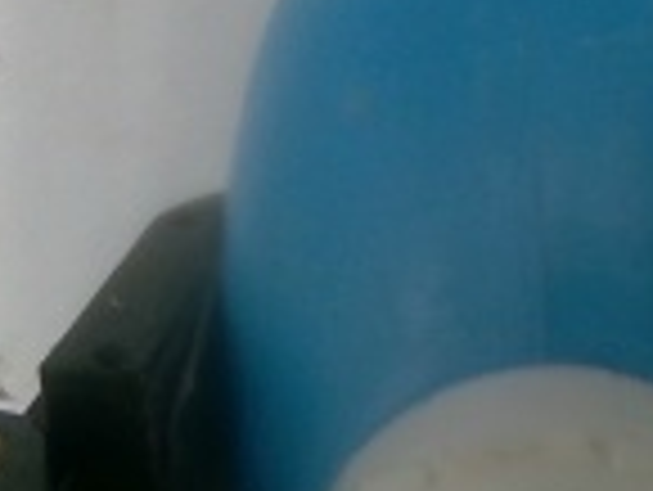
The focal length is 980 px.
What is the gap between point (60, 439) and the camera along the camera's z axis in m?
0.079

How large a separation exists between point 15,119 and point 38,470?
0.188 m

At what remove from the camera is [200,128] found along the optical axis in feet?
0.787

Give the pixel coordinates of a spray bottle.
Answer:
(556,213)

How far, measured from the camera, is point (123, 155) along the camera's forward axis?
0.806 feet

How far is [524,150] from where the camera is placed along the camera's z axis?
0.267ft

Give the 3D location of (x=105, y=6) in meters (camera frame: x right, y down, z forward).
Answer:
(-0.052, -0.057, 0.235)

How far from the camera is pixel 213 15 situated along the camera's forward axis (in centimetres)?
23.1

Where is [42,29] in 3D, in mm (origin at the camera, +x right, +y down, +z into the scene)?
(-67, -52, 240)

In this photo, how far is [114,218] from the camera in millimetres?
251

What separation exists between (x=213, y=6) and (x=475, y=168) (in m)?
0.161

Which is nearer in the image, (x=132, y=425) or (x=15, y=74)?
(x=132, y=425)

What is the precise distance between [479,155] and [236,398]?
0.103ft

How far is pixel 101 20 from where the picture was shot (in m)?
0.236

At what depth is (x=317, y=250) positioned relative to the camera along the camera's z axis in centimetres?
8.5
